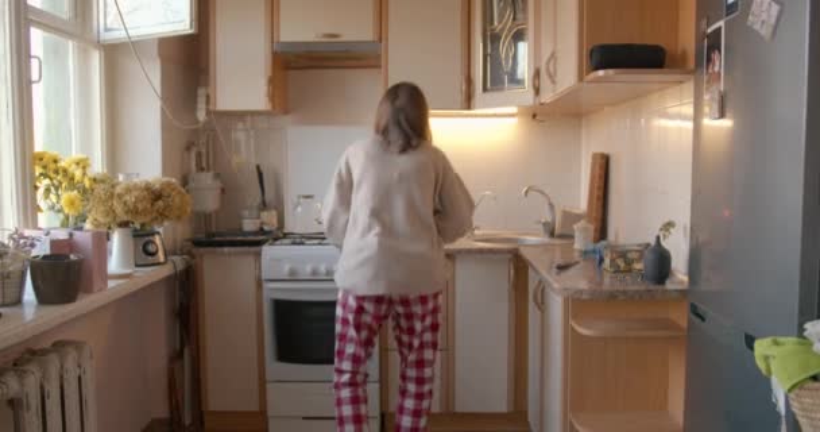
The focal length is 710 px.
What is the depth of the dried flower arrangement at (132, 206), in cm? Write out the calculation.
Opposite edges: (86, 205), (191, 199)
Physical span ~ 36.0 cm
Span in the image = sqrt((191 - 86)**2 + (205 - 199)**2) = 105 px
Depth = focal length * physical span / span in the image = 710 * 36.0 / 105 = 243.4 cm
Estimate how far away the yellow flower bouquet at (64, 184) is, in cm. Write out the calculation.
Opposite edges: (63, 156), (63, 227)
Physical span ~ 23.7 cm
Span in the image = 227 - 156 = 71 px
Depth = focal length * physical span / span in the image = 710 * 23.7 / 71 = 237.0 cm
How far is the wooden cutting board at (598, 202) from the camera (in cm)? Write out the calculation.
Opposite edges: (599, 151), (595, 241)
Physical span ~ 39.1 cm
Span in the image = sqrt((599 - 595)**2 + (241 - 151)**2) = 90 px
Depth = focal length * physical span / span in the image = 710 * 39.1 / 90 = 308.5 cm
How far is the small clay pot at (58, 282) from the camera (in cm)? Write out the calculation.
Opposite edges: (30, 279), (81, 279)
Physical span ~ 13.7 cm
Span in the image = 81 - 30 = 51 px
Depth = focal length * physical span / span in the image = 710 * 13.7 / 51 = 190.7 cm
